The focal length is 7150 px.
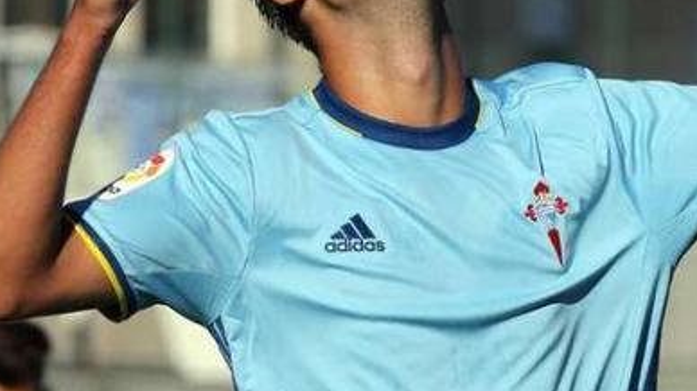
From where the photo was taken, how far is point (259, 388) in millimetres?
10845

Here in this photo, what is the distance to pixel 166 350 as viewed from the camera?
116 feet

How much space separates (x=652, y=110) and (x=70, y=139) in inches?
52.8

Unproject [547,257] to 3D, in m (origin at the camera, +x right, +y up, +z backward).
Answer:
(0.30, -0.09, -10.86)

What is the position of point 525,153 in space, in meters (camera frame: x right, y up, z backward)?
(0.27, 0.07, -11.08)

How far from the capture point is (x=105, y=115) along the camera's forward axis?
4017 centimetres

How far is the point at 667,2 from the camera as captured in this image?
190ft

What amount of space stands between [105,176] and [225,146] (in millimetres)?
27157

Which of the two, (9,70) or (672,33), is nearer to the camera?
(9,70)

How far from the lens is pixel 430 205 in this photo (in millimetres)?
10835

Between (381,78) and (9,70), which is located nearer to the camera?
(381,78)

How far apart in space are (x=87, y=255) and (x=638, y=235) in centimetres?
99

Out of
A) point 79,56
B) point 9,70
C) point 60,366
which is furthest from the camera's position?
point 9,70

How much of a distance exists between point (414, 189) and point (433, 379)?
33cm

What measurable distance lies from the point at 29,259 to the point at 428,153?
88cm

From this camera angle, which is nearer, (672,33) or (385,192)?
(385,192)

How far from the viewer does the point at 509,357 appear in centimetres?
1072

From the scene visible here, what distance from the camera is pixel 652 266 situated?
11.1 meters

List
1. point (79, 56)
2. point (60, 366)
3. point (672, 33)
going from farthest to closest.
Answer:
point (672, 33) > point (60, 366) > point (79, 56)

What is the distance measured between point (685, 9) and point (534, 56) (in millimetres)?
6461

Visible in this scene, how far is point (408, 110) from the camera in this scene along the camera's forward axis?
36.3 ft

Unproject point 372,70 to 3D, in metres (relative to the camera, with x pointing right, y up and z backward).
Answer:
(0.04, 0.19, -11.08)

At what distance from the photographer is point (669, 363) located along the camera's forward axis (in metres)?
33.3
